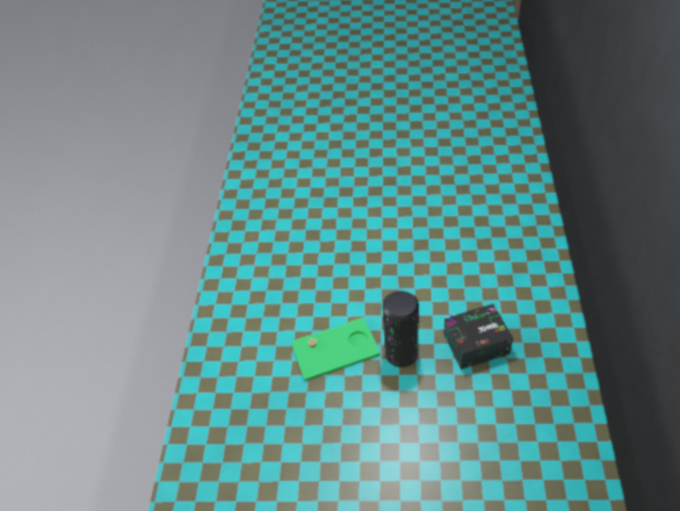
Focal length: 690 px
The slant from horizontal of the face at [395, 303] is 0°.
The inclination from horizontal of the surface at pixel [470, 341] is 0°.
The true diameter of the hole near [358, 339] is 3.1 cm.
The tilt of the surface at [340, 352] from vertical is 90°.
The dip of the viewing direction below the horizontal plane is 49°.
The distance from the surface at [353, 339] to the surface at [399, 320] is 15.9 cm.
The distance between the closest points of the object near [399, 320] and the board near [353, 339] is 0.7 cm.
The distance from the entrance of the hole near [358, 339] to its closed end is 0.6 cm.
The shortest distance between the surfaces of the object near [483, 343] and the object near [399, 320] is 4.9 cm.
